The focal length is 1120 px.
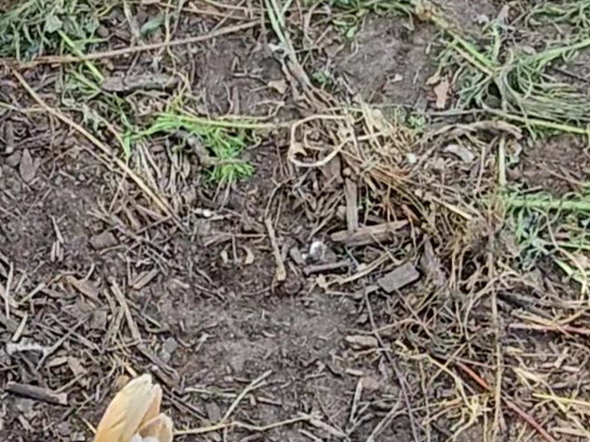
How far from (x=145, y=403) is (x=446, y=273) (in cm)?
92

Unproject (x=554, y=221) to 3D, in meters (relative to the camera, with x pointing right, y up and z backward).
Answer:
(0.61, 0.00, -2.71)

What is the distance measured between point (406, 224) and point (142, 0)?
35.3 inches

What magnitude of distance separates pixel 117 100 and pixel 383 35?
69cm

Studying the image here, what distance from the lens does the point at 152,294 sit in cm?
256

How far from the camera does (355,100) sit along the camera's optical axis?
280 centimetres

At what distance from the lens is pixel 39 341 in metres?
2.49

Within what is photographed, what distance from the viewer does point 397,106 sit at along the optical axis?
2.80 m

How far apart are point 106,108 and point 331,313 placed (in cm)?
75

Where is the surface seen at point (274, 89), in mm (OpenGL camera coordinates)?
(-52, 328, -2805)

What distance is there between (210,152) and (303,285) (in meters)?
0.41

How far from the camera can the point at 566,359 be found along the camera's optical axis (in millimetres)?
2562

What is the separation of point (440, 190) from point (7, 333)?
106 centimetres

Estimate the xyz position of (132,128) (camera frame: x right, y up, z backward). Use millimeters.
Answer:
(-398, 227, -2725)

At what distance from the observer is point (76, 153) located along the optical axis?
268 centimetres

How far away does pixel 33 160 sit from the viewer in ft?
8.74

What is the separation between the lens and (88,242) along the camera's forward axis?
2.60 metres

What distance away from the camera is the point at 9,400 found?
2.43 m
